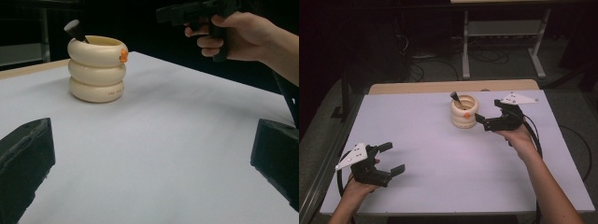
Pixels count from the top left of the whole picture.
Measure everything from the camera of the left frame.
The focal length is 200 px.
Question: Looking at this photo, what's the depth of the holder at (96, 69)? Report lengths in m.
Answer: 0.323

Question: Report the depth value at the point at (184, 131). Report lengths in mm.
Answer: 330

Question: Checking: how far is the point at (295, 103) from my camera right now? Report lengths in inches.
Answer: 16.9

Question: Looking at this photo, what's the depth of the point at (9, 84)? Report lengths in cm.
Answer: 36.0

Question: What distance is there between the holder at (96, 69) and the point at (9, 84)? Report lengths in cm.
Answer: 18.3

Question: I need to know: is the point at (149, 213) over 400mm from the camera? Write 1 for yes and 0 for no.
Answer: 0

